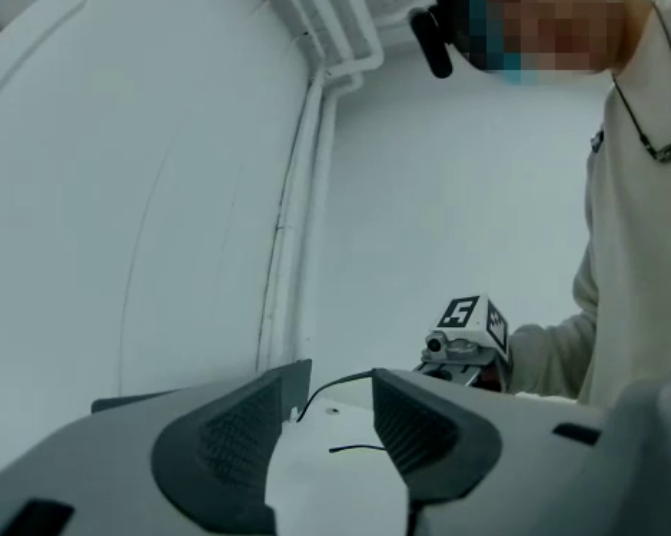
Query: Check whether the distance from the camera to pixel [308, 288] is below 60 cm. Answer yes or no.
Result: No.
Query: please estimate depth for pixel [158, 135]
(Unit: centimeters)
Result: Its depth is about 43.5 cm.
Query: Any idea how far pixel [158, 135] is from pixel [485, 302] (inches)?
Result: Roughly 32.0 in.
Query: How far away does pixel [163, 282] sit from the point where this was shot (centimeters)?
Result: It's about 48.5 cm away.
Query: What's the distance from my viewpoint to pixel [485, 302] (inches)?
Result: About 9.0 in.
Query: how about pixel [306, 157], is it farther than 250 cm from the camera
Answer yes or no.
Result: No.
